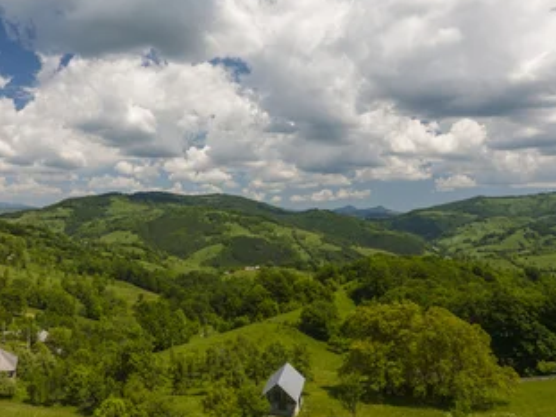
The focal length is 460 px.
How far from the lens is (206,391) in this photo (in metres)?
79.3

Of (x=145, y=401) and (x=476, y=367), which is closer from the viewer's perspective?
(x=145, y=401)

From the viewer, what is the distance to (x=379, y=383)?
70.4m

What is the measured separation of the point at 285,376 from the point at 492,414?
27.2m

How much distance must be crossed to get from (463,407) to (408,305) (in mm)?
22896

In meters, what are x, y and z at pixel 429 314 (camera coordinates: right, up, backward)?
(22.34, -16.23, -75.54)

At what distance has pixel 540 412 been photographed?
66.7 meters

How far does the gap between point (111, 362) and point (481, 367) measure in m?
56.2

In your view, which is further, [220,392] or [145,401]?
[220,392]

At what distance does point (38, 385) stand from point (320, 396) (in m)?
46.0

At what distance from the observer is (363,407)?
6956 centimetres

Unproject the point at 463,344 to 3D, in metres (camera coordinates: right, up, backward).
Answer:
(24.98, -18.96, -69.55)

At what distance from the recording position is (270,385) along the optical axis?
70126mm

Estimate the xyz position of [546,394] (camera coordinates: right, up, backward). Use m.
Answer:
(38.29, -27.29, -75.37)

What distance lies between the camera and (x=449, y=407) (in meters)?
69.8

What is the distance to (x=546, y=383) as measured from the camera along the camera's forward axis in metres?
82.4

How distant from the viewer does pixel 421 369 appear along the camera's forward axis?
72.0 meters

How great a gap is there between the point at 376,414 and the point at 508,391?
22.2m

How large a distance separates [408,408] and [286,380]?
55.5 feet

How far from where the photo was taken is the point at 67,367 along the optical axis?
251 feet

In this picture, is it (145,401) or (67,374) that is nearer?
(145,401)
